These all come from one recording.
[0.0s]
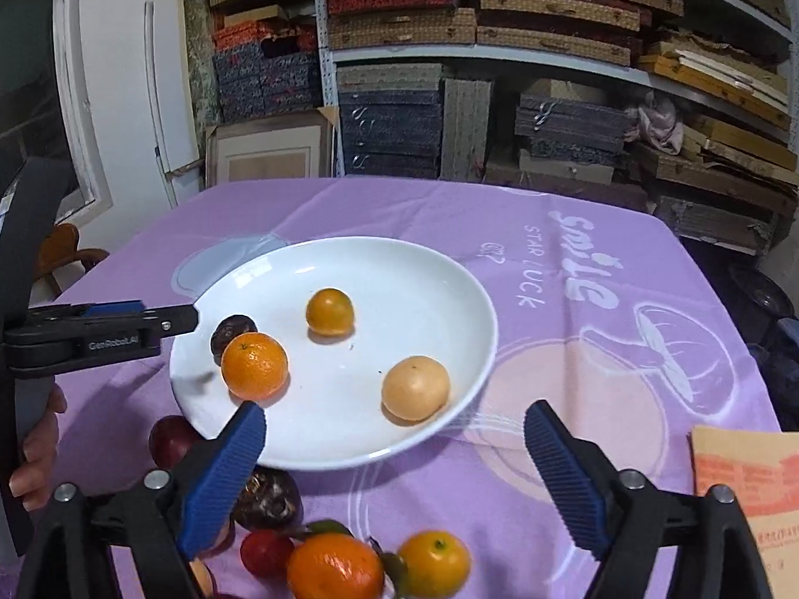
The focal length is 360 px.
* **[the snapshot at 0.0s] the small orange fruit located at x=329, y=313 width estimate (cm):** 4.1
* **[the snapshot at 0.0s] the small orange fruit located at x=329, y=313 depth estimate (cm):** 28.6
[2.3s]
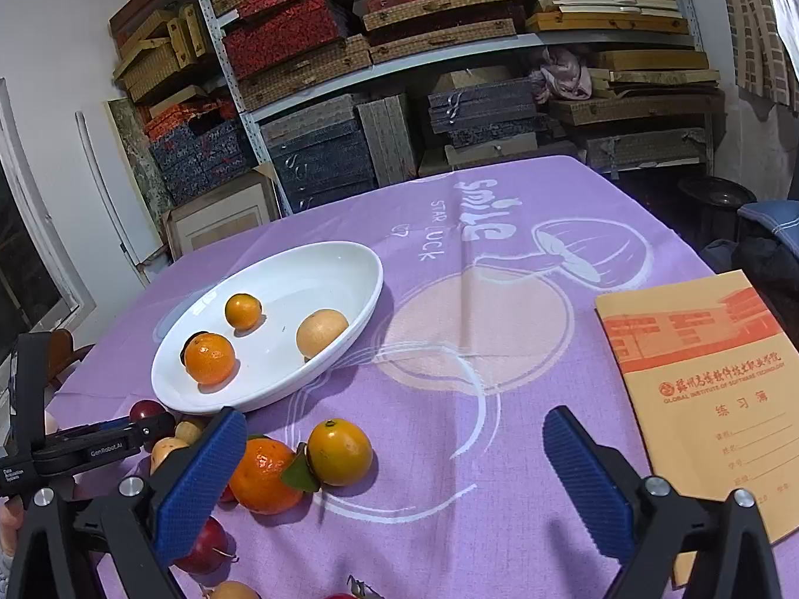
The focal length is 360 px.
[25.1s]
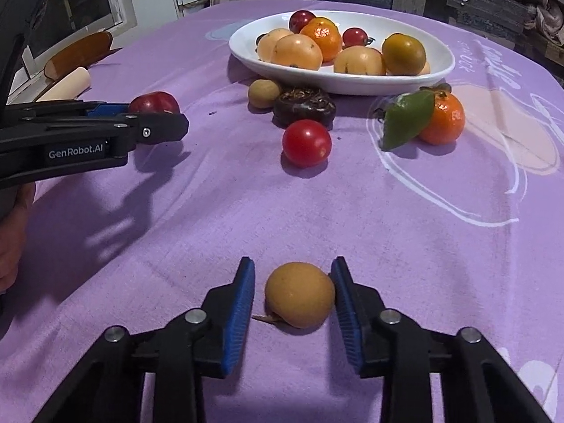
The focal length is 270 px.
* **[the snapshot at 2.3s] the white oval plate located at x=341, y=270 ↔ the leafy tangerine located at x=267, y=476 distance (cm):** 25.6
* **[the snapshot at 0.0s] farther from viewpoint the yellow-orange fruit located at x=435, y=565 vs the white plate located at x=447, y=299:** white plate
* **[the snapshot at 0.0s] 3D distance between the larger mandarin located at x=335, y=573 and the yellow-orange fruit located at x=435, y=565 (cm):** 4.4
